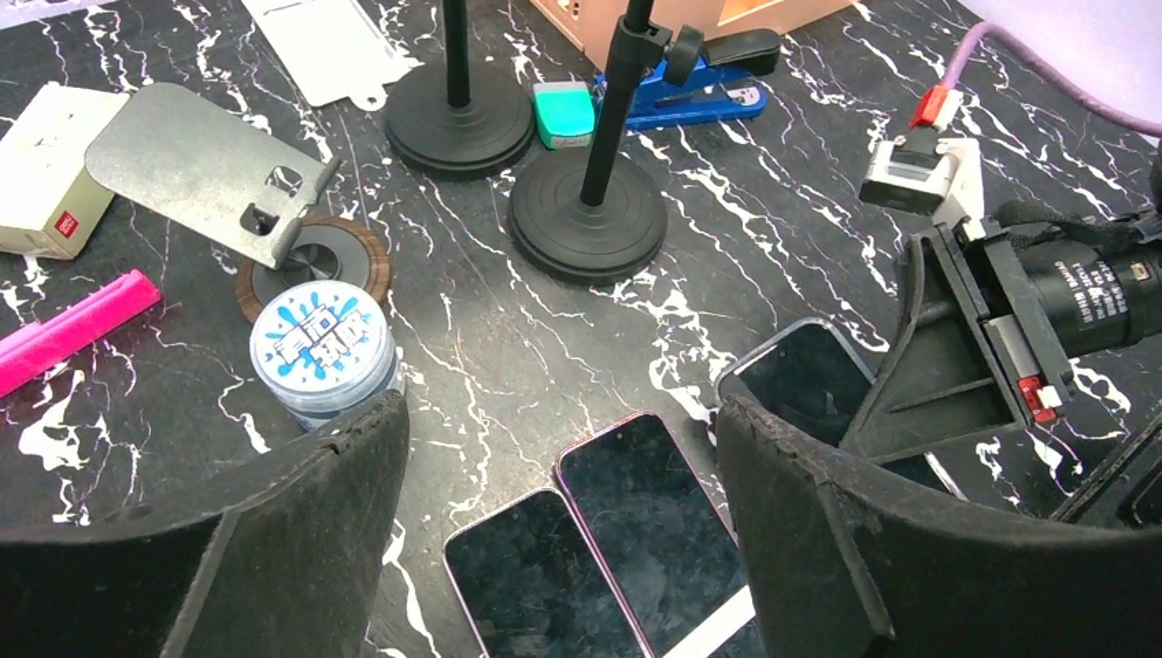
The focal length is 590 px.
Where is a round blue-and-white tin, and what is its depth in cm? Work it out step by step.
Position in the image: (325, 359)
Opposite edges: (259, 376), (387, 323)
Apparent size = √((387 − 259)² + (376 − 323)²) = 139 px
Physical size ≈ 6.3 cm
Depth = focal length × physical size / apparent size = 590 × 6.3 / 139 = 26.7 cm
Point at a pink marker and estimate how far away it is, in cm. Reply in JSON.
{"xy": [41, 343], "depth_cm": 32.1}
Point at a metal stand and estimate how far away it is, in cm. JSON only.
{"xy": [462, 126], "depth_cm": 42.7}
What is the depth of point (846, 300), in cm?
41.6
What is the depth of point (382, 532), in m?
0.131
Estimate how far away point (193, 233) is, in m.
0.383
